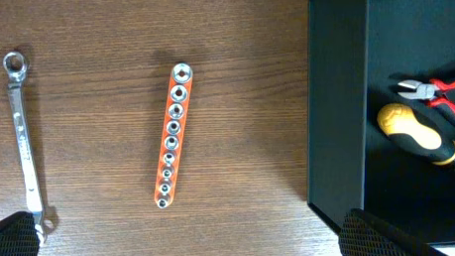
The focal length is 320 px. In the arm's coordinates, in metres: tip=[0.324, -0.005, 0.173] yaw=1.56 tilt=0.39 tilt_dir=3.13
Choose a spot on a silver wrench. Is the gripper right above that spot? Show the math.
Silver wrench: pixel (15, 63)
Going straight down, the gripper lands at: (190, 139)
Error right in the picture ≈ -0.149 m
Error up in the picture ≈ 0.062 m
Picture right, in the arm's axes = (cos(yaw), sin(yaw)) = (cos(1.56), sin(1.56)) = (0.011, 1.000)
Picture up, in the arm's axes = (-sin(yaw), cos(yaw)) = (-1.000, 0.011)
Move = error right × picture right + error up × picture up = -0.149 × (0.011, 1.000) + 0.062 × (-1.000, 0.011) = (-0.064, -0.148) m
Target = tip + move = (0.324, -0.005) + (-0.064, -0.148) = (0.260, -0.153) m
Distance to move = √((-0.064)² + (-0.148)²) = 0.161 m
Lined up (within 0.02 m)? 0.161 ≥ 0.02, so no
